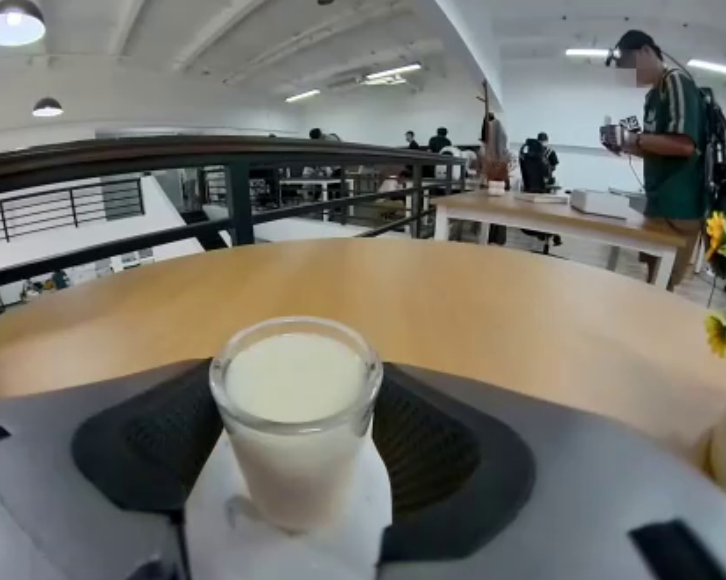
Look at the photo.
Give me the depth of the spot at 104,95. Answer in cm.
254.7 cm

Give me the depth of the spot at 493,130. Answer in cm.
189.5 cm

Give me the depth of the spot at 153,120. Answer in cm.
347.8 cm

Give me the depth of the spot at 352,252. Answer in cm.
46.1 cm

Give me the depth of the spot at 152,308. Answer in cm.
24.8 cm

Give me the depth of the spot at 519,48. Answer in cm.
317.6 cm

